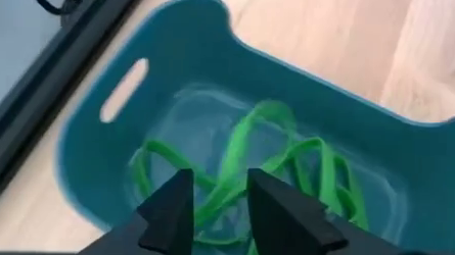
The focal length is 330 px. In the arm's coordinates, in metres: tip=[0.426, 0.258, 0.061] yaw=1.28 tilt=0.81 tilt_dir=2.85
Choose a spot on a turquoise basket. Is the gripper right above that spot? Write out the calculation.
Turquoise basket: pixel (436, 168)
Going straight down, the gripper lands at: (214, 220)
Offset right in the picture ≈ 0.094 m
Offset up in the picture ≈ 0.017 m
Picture right, in the arm's axes = (cos(yaw), sin(yaw)) = (cos(1.28), sin(1.28)) = (0.287, 0.958)
Picture up, in the arm's axes = (-sin(yaw), cos(yaw)) = (-0.958, 0.287)
Move = offset right × picture right + offset up × picture up = 0.094 × (0.287, 0.958) + 0.017 × (-0.958, 0.287) = (0.011, 0.095) m
Target = tip + move = (0.426, 0.258) + (0.011, 0.095) = (0.437, 0.353) m
Distance to move = √(0.011² + 0.095²) = 0.096 m
Lined up (within 0.02 m)? 0.096 ≥ 0.02, so no
